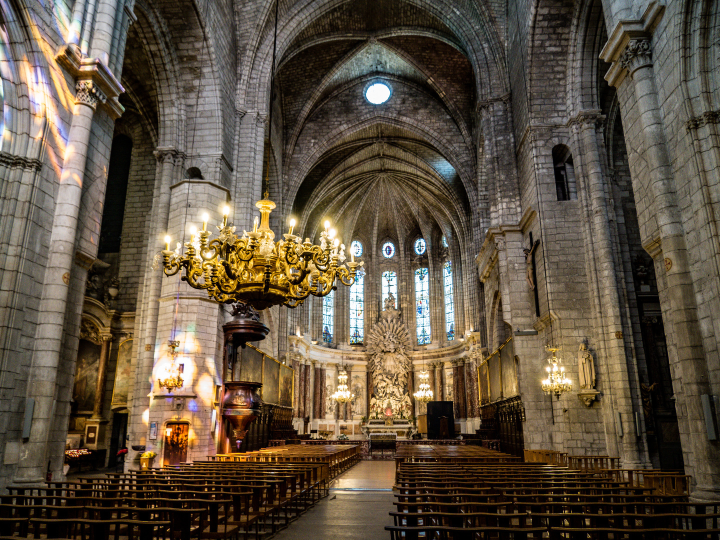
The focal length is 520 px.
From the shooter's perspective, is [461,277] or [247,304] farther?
[461,277]

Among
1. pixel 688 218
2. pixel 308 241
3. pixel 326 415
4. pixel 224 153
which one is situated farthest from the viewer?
pixel 326 415

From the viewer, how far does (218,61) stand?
55.8 feet

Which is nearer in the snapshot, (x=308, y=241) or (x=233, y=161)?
(x=308, y=241)

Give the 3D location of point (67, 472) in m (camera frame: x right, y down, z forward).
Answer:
(-8.36, 5.80, 14.73)

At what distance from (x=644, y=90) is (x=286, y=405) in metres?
19.3

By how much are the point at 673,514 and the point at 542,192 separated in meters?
11.9

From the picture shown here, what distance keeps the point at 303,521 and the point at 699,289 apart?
652cm

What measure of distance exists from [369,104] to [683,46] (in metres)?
22.4

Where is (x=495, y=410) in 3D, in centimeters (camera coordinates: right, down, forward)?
(545, 565, 2075)

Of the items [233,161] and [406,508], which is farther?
[233,161]

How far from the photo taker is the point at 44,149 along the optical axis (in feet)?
27.2

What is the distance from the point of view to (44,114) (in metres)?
8.31

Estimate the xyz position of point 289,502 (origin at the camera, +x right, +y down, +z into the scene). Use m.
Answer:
(-1.19, 3.92, 8.70)

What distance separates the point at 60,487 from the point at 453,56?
2471 centimetres

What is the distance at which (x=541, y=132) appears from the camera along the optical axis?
15.7m

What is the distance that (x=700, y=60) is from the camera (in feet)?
24.0

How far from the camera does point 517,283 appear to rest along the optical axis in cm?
1697

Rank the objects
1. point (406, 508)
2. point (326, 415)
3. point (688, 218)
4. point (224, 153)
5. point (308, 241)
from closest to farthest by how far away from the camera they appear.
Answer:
point (406, 508) < point (688, 218) < point (308, 241) < point (224, 153) < point (326, 415)

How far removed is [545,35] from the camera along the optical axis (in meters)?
15.4

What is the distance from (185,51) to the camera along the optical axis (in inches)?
651

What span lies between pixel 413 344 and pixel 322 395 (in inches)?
276

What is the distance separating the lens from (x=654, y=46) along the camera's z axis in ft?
27.1
